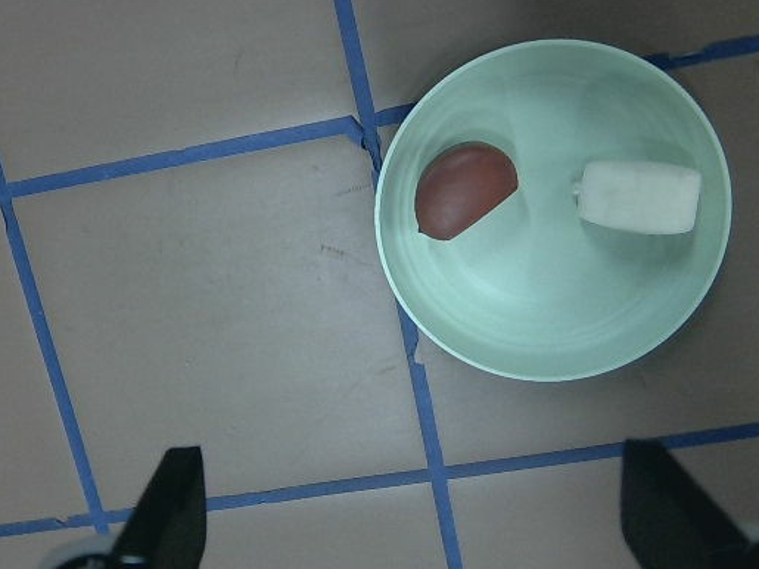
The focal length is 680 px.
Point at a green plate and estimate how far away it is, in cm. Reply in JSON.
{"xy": [538, 295], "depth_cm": 42.2}
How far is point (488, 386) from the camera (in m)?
0.443
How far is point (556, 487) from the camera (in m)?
0.452
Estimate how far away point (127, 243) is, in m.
0.443
